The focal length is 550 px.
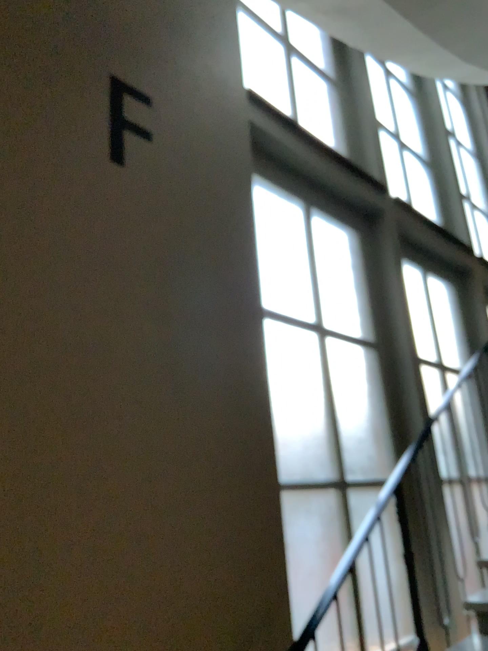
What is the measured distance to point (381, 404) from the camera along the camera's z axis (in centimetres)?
369

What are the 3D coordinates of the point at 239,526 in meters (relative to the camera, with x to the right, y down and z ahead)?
(-0.01, 0.76, 2.04)

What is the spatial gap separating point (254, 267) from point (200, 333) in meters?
0.53

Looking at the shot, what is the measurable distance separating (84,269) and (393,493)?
178 centimetres

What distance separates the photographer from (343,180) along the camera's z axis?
374 cm

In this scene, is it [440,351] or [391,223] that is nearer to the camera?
[391,223]

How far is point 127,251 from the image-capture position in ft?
6.51

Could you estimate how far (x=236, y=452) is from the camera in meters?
2.13

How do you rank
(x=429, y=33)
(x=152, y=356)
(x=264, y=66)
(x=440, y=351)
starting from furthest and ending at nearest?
(x=440, y=351) → (x=264, y=66) → (x=429, y=33) → (x=152, y=356)

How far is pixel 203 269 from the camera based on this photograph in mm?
2268

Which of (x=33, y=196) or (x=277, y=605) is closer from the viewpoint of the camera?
(x=33, y=196)

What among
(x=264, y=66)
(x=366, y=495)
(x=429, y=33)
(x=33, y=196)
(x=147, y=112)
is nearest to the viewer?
(x=33, y=196)

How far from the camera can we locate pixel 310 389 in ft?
10.2

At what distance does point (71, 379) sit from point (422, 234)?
3653 mm

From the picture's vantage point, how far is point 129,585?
1.64 metres

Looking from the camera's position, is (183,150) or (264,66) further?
(264,66)

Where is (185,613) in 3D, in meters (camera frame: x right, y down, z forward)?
(-0.18, 0.93, 1.76)

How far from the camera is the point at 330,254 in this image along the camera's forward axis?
3723 mm

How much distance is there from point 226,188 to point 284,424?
4.08 ft

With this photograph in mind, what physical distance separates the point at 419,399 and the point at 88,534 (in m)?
2.62

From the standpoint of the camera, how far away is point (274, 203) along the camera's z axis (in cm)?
334

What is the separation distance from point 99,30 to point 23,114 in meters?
0.61

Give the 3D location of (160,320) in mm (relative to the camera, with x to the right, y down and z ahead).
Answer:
(-301, 7, 2020)
